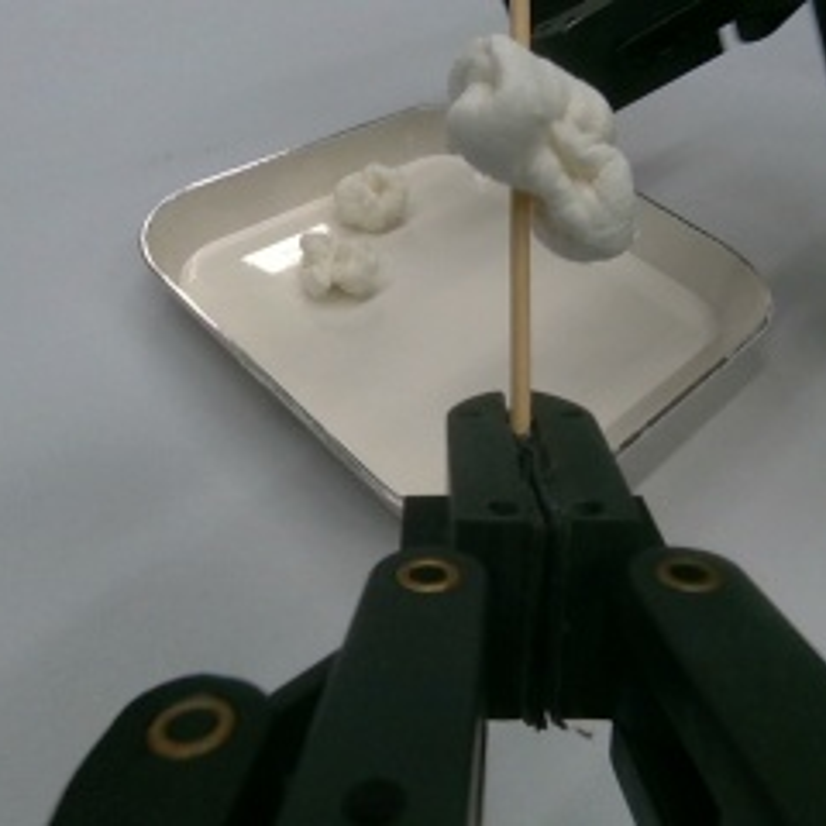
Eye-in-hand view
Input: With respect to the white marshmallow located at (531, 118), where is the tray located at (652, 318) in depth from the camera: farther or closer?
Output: farther
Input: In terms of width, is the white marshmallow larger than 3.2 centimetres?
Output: no
